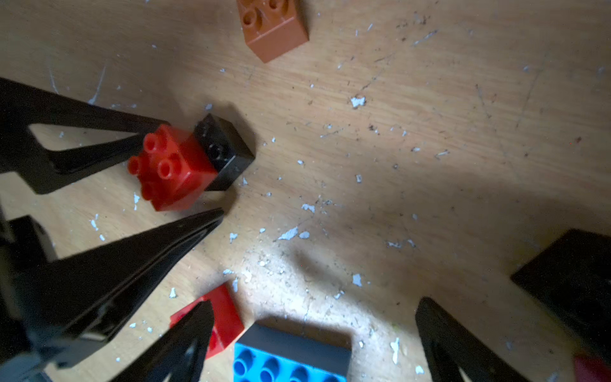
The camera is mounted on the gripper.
Would the gripper have to move left or right to meet the orange-brown brick at (272, 23)?
Answer: left
the light blue brick at (274, 356) less than 0.025 m from the end effector fingertips
Answer yes or no.
Answer: no
how much up/down does the arm need to go, in the tool frame, to face the orange-brown brick at (272, 23) straight on
A rough figure will do.
Answer: up 0.11 m
What forward advance puts the fingertips level with the orange-brown brick at (272, 23)? A rough figure will do.
Answer: about 0.07 m
